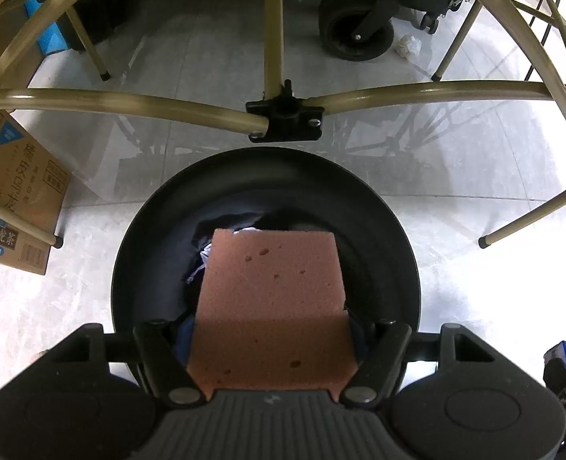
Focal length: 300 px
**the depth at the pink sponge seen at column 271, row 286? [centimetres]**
13.3 cm

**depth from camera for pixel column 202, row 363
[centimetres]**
10.4 cm

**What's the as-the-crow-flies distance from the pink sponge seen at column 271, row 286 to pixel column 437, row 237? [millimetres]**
463 mm

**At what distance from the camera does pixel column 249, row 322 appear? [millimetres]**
119 mm

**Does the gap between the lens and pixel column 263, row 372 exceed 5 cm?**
yes

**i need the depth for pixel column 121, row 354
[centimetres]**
8.2 cm

